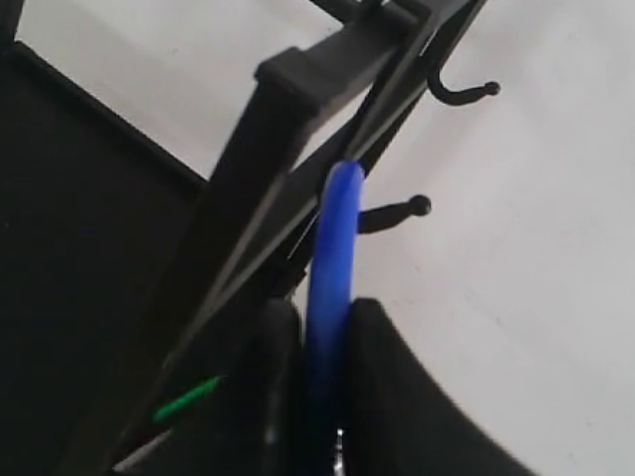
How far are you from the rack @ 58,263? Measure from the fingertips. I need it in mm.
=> 247 mm
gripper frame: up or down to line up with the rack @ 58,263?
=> down
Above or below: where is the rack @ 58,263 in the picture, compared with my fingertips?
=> above
